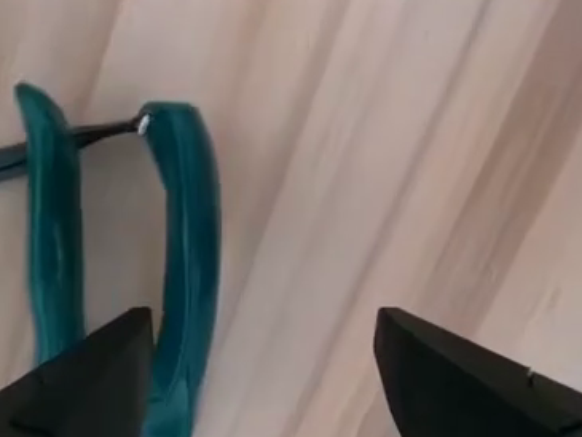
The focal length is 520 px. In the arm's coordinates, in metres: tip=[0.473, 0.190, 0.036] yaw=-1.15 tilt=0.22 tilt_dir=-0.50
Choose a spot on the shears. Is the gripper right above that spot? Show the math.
Shears: pixel (177, 241)
Spot straight below the gripper: (230, 280)
Error right in the picture ~ -0.017 m
Error up in the picture ~ 0.015 m
Picture right, in the arm's axes = (cos(yaw), sin(yaw)) = (cos(-1.15), sin(-1.15)) = (0.408, -0.913)
Picture up, in the arm's axes = (-sin(yaw), cos(yaw)) = (0.913, 0.408)
Move = error right * picture right + error up * picture up = -0.017 * (0.408, -0.913) + 0.015 * (0.913, 0.408) = (0.007, 0.022) m
Goal = tip + move = (0.473, 0.190) + (0.007, 0.022) = (0.480, 0.212) m
Distance to move = sqrt(0.007**2 + 0.022**2) = 0.023 m
Lined up (within 0.02 m)? 0.023 >= 0.02, so no
